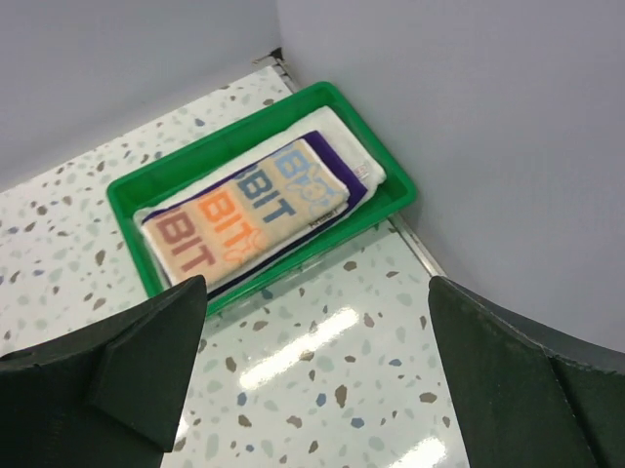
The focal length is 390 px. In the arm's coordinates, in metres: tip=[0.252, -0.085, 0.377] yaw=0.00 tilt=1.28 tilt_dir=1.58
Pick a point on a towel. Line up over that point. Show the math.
Towel: pixel (211, 233)
Going straight down, the gripper lands at: (331, 369)
Offset right in the picture ~ -0.157 m
Offset up in the picture ~ 0.167 m
Picture right, in the arm's axes = (cos(yaw), sin(yaw)) = (cos(0.00), sin(0.00)) = (1.000, 0.000)
Picture up, in the arm's axes = (-sin(yaw), cos(yaw)) = (0.000, 1.000)
Move = offset right * picture right + offset up * picture up = -0.157 * (1.000, 0.000) + 0.167 * (0.000, 1.000) = (-0.157, 0.167) m
New position = tip + move = (0.252, -0.085) + (-0.157, 0.167) = (0.095, 0.082) m
Length of the move = sqrt((-0.157)**2 + 0.167**2) = 0.229 m
Lined up already (within 0.02 m)? 0.229 >= 0.02, so no
